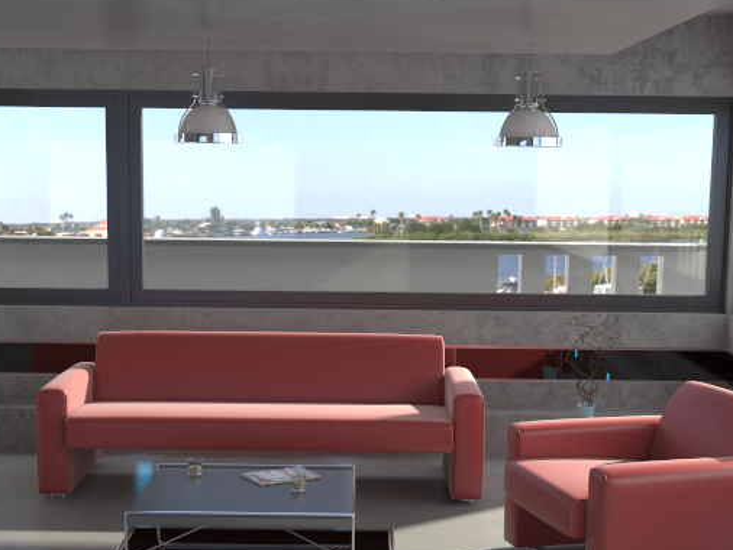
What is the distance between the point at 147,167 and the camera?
9.03 meters

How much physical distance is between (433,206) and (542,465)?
3.17m

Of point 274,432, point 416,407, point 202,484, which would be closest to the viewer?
point 202,484

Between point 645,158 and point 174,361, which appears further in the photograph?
point 645,158

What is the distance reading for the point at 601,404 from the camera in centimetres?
903

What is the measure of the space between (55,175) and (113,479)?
233cm

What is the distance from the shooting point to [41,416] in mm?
7376

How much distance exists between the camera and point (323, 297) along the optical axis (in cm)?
906

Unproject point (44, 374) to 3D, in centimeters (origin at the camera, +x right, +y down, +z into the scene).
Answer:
(-227, 70, 900)

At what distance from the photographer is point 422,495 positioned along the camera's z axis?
7.66 m

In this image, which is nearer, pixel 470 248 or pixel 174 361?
pixel 174 361

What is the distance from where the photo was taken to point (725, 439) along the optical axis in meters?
6.00

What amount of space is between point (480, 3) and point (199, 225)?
13.1 ft

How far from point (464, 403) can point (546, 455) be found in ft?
3.26

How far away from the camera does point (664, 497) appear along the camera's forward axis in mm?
5540

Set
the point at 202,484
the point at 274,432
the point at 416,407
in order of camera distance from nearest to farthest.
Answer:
the point at 202,484 → the point at 274,432 → the point at 416,407

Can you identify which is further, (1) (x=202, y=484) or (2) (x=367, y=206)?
(2) (x=367, y=206)

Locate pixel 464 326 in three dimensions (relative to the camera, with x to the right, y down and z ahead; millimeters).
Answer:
(683, 362, 8983)

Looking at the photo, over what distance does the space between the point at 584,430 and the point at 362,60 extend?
3.42 m

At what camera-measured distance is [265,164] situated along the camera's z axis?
9034 millimetres

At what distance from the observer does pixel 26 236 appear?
9.06 meters

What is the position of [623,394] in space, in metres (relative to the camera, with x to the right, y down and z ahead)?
(1.81, 0.84, 9.02)

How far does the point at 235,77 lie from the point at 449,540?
371 cm
